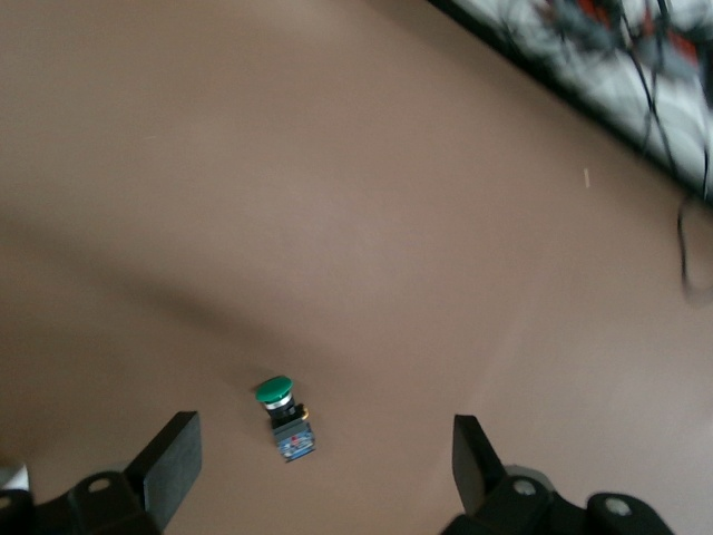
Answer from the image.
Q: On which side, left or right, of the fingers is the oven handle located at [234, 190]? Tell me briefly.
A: This photo doesn't show any oven handle.
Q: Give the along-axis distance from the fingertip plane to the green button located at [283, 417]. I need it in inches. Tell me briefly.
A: The axial distance from the jaws to the green button located at [283, 417] is 10.1 inches.
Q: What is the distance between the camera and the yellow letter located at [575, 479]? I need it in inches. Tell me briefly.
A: No yellow letter in view, so I can't say.
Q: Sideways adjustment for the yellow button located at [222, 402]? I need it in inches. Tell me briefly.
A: I don't see the yellow button anywhere in the frame.
